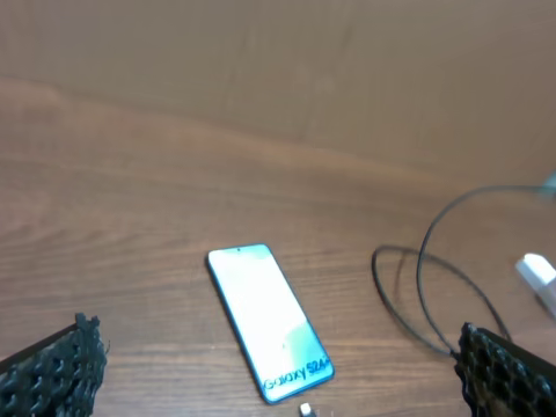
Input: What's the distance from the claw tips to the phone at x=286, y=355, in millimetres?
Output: About 262 mm
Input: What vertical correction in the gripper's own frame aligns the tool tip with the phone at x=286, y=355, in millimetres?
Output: Down by 195 mm
